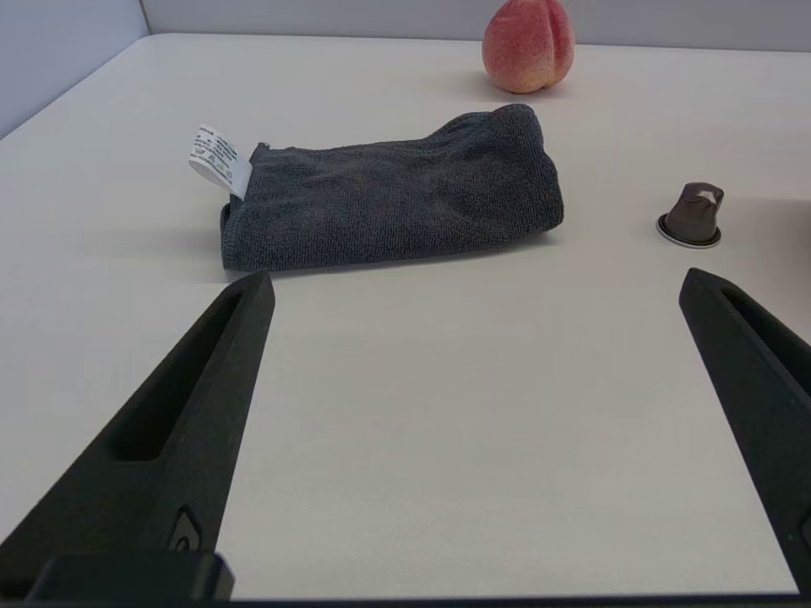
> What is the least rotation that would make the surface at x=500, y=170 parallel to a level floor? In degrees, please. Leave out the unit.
24
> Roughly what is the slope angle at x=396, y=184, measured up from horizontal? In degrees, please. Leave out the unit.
13
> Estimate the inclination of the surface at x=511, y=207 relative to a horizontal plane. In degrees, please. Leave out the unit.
48
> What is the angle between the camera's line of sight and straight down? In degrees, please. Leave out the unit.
49
